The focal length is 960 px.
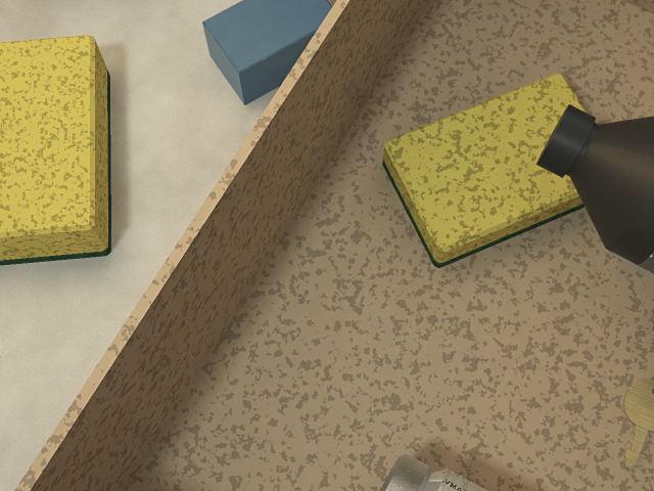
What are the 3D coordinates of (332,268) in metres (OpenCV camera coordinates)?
(0.003, 0.012, 0.484)

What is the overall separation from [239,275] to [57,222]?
3.63 inches

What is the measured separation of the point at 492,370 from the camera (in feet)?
1.52

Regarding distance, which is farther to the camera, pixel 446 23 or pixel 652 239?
pixel 446 23

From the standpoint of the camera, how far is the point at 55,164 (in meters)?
0.47

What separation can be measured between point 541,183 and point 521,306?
6.1cm

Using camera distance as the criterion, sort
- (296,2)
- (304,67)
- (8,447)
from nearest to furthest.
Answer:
(304,67)
(8,447)
(296,2)

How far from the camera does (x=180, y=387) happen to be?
0.45 metres

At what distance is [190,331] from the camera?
16.46 inches

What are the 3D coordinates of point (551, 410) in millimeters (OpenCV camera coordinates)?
(107, 78, 456)

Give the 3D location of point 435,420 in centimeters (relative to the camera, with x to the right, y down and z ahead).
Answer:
(5.2, 8.3, 45.5)

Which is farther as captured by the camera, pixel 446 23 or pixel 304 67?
pixel 446 23

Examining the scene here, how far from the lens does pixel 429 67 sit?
1.727ft

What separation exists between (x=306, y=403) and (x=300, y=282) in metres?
0.06

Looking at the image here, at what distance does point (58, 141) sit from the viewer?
47.5 centimetres

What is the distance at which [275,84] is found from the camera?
0.52m

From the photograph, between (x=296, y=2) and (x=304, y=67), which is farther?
(x=296, y=2)

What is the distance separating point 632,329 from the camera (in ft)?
1.54

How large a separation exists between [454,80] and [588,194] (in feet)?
0.44

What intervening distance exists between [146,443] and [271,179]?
5.24 inches

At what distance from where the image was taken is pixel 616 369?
0.46 m

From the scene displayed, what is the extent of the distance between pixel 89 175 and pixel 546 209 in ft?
0.73

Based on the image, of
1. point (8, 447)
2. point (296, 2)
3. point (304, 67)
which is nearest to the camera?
point (304, 67)
